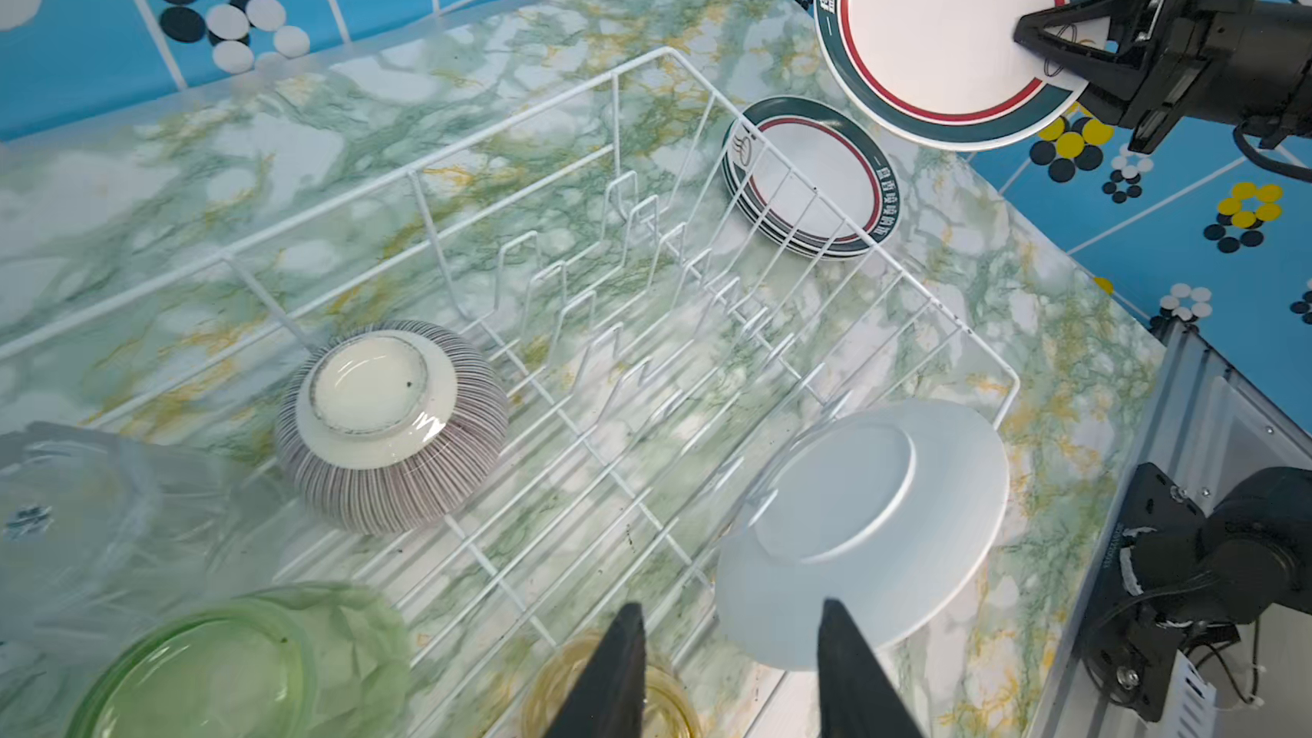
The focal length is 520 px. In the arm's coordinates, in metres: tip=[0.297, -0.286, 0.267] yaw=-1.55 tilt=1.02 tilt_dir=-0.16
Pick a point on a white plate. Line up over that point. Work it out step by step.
White plate: pixel (868, 519)
Going straight down, the gripper lands at: (603, 644)
Gap right in the image ≈ 0.108 m
Gap up in the image ≈ 0.047 m
Image right, in the arm's axes = (cos(yaw), sin(yaw)) = (cos(-1.55), sin(-1.55)) = (0.021, -1.000)
Image up, in the arm's axes = (-sin(yaw), cos(yaw)) = (1.000, 0.021)
Move = gap right · image right + gap up · image up = 0.108 · (0.021, -1.000) + 0.047 · (1.000, 0.021) = (0.049, -0.107) m
Target = tip + move = (0.297, -0.286) + (0.049, -0.107) = (0.346, -0.393) m
Length of the move = √(0.049² + (-0.107)²) = 0.118 m
Already lined up (within 0.02 m)? 0.118 ≥ 0.02, so no
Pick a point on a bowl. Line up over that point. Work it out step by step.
Bowl: pixel (392, 416)
Going straight down, the gripper lands at: (603, 644)
Gap right in the image ≈ -0.117 m
Gap up in the image ≈ 0.089 m
Image right, in the arm's axes = (cos(yaw), sin(yaw)) = (cos(-1.55), sin(-1.55)) = (0.021, -1.000)
Image up, in the arm's axes = (-sin(yaw), cos(yaw)) = (1.000, 0.021)
Move = gap right · image right + gap up · image up = -0.117 · (0.021, -1.000) + 0.089 · (1.000, 0.021) = (0.087, 0.119) m
Target = tip + move = (0.297, -0.286) + (0.087, 0.119) = (0.384, -0.167) m
Length of the move = √(0.087² + 0.119²) = 0.147 m
Already lined up (within 0.02 m)? 0.147 ≥ 0.02, so no
